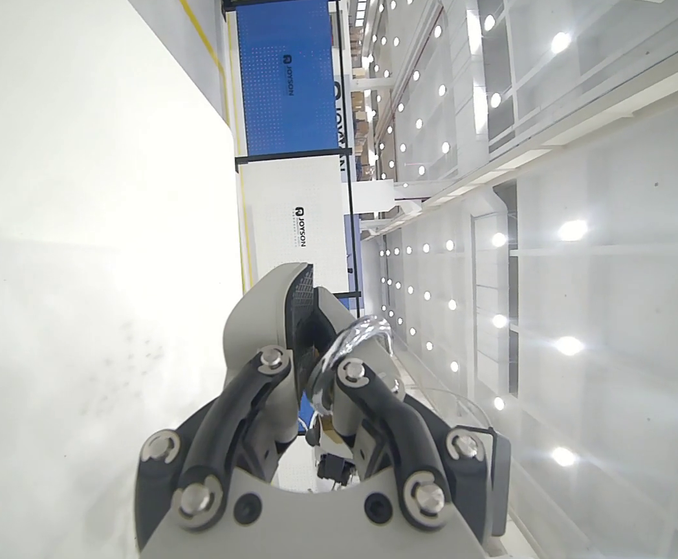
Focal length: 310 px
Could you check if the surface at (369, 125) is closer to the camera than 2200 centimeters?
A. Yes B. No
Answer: A
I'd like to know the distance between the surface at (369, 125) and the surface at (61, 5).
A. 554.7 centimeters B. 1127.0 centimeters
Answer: B
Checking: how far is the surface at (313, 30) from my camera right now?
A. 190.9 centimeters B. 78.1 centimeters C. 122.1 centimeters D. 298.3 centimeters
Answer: D
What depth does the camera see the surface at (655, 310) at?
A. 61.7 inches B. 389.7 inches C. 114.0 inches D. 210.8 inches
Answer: D
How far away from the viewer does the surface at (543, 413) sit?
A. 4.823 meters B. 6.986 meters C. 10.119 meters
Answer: B
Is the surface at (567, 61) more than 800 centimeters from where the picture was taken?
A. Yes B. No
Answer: B
